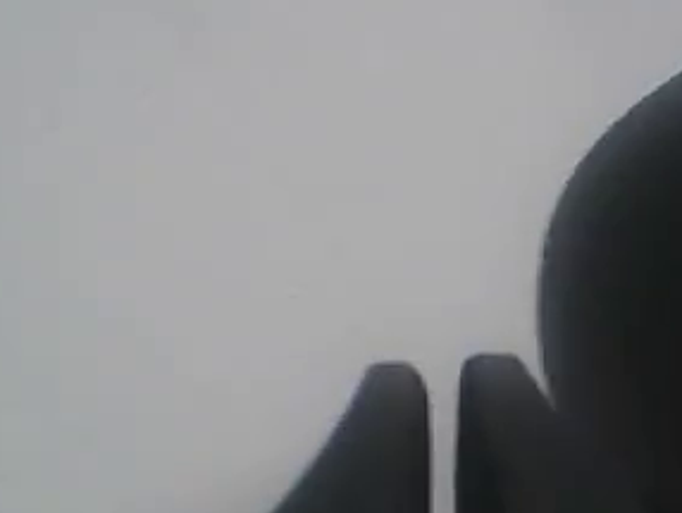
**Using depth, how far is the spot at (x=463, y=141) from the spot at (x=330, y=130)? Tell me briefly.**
The distance is about 73mm.

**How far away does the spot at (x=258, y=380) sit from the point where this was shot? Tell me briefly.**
I'd say 611mm.

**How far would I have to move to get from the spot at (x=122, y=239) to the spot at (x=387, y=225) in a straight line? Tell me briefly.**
It's about 137mm.

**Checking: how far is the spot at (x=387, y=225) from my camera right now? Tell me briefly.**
Its depth is about 626mm.

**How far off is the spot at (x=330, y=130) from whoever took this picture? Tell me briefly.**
629mm.

